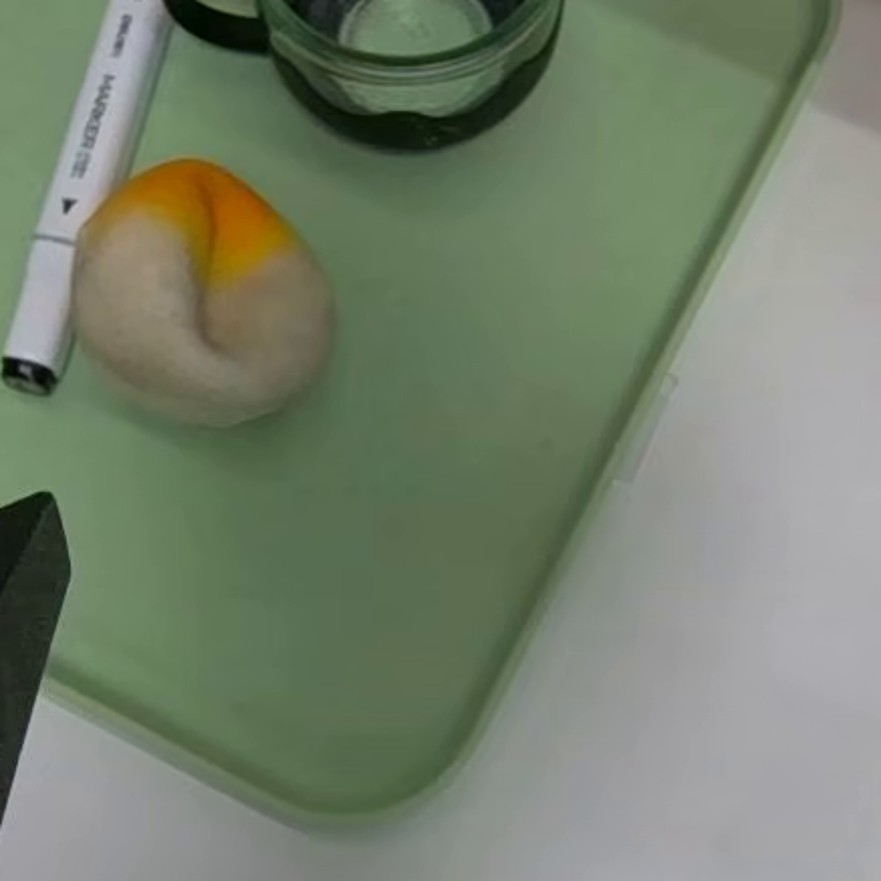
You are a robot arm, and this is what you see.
object width the white-and-orange bun near (200, 287) - 2.4 in
the white marker near (109, 105) z distance from camera - 13.3 in
the white marker near (109, 105) to the white-and-orange bun near (200, 287) straight line - 2.9 in
